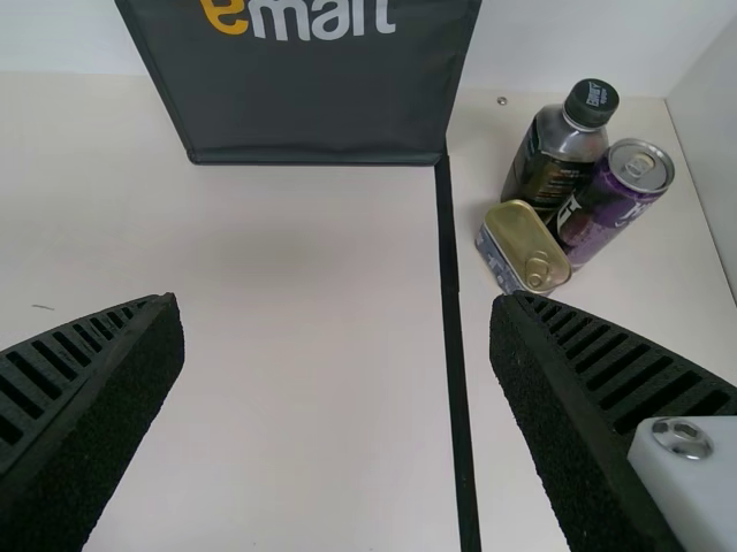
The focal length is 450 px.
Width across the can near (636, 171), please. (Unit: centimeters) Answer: 5.0 centimetres.
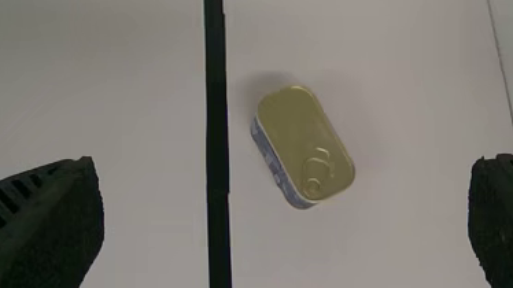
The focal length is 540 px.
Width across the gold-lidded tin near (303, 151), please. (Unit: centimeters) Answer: 6.3 centimetres.
